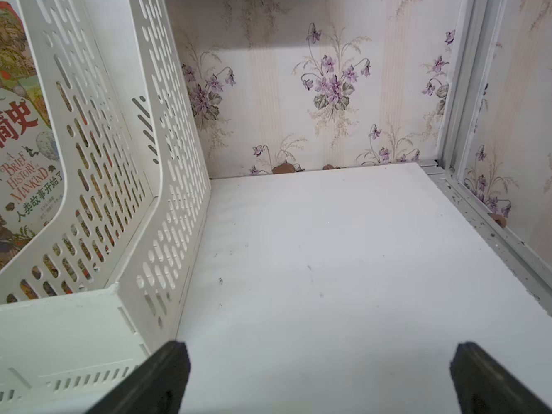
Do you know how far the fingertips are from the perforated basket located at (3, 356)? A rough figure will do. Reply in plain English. Distance from the fingertips to the perforated basket located at (3, 356): 224 mm.
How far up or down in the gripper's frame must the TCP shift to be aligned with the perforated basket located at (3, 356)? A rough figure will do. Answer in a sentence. You'd move 79 mm down.
